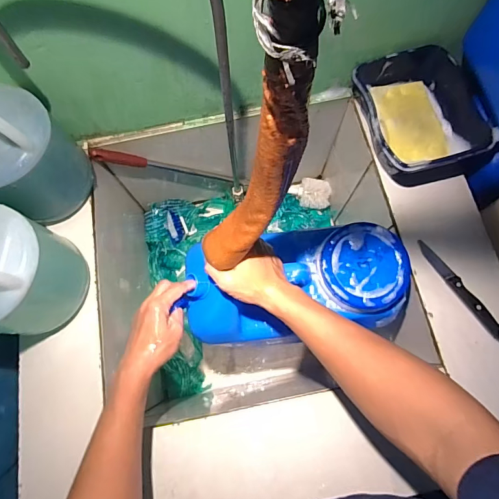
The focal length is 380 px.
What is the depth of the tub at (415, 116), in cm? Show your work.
Edges: (399, 51), (448, 178)
Physical size: about 22.5 cm
Size in the image = sqrt((448 - 399)^2 + (178 - 51)^2) = 136 px
Distance from the camera = focal length * physical size / size in the image = 380 * 22.5 / 136 = 62.9 cm
